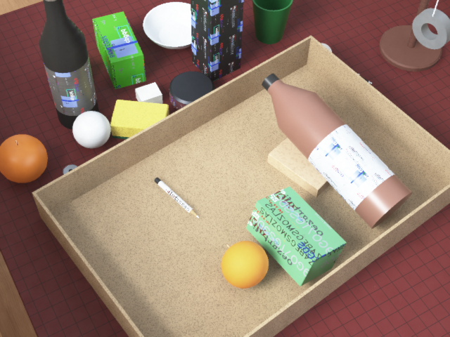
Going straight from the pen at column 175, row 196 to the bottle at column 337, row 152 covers 283 mm.
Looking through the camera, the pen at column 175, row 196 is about 1212 mm away.
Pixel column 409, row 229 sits 1175 mm from the camera.
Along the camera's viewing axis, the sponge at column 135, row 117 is 1281 mm out.
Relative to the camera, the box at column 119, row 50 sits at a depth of 1332 mm.
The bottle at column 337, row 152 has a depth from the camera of 1154 mm.
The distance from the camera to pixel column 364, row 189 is 1135 mm.
